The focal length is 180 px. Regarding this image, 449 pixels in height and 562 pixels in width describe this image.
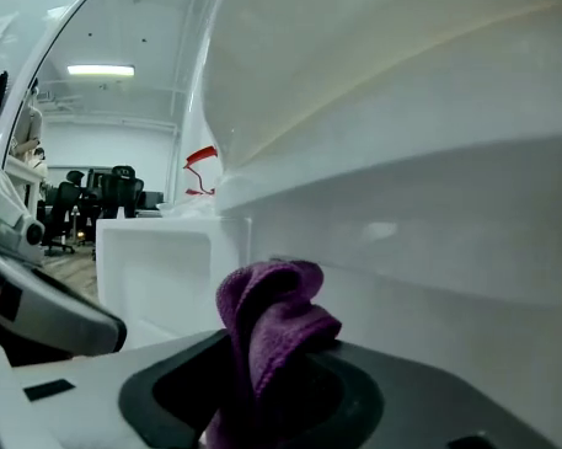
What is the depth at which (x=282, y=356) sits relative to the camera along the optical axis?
0.212 ft

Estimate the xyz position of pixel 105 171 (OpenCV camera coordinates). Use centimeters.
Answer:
(-376.9, -122.7, 292.6)

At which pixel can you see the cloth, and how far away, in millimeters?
(263, 327), 77 millimeters

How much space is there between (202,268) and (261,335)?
6.07 inches

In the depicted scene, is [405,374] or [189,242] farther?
[189,242]

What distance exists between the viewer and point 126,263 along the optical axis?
24.6 centimetres

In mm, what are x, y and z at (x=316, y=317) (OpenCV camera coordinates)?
(17, 43, 80)

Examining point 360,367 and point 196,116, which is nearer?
point 360,367

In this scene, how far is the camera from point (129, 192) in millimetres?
1749

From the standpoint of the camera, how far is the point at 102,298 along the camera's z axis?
0.23 meters

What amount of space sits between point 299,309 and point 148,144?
4847mm

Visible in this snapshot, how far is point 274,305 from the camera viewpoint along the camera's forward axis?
82 mm

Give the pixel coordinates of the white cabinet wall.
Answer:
[429, 272]

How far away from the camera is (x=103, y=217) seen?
1594 mm

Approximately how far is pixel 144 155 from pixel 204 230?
463.7 cm

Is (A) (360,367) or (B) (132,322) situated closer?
(A) (360,367)

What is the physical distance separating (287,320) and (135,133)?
500.0 cm

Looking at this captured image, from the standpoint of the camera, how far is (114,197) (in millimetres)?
1637

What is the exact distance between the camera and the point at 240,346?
0.272 ft
